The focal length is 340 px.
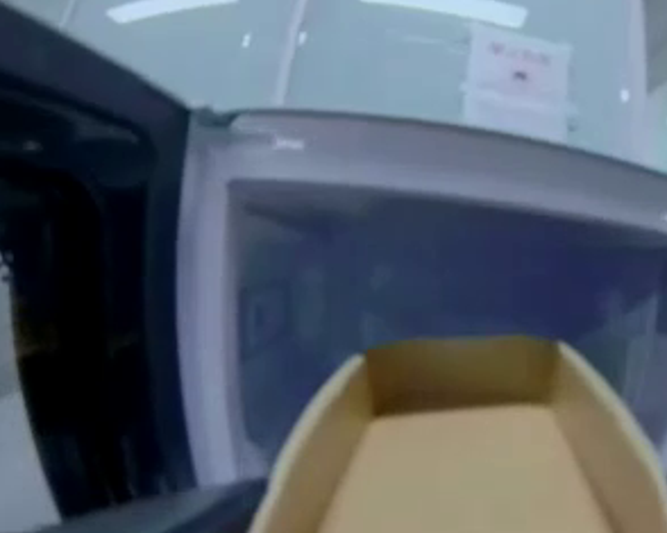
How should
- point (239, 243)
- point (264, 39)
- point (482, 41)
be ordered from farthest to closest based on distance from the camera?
point (264, 39), point (482, 41), point (239, 243)

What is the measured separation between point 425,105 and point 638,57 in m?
0.747

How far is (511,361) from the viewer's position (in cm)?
14.9

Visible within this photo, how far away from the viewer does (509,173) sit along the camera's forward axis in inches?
5.27

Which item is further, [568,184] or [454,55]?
[454,55]

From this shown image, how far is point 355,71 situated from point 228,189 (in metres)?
0.933

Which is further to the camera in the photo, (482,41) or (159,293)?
(482,41)

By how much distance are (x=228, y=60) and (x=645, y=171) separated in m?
1.154

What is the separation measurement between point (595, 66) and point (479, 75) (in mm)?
392

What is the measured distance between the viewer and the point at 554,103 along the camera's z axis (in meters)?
0.817

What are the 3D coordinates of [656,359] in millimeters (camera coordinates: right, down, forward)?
(226, 63, 165)

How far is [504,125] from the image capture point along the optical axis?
2.782 ft

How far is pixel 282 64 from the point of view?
97.3 centimetres

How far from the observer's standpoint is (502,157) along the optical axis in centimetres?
13.4

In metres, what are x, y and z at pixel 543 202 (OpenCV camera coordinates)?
(0.090, -0.031, 0.132)

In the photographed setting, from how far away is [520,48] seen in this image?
0.837 m

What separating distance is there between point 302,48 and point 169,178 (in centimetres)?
101.4

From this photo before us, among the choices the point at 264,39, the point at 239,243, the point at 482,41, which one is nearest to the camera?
the point at 239,243

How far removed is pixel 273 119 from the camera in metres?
0.152

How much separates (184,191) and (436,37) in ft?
3.376

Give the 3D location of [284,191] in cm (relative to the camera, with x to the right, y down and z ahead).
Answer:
(-2.3, -3.5, 16.9)

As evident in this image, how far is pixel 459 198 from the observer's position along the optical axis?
141 mm
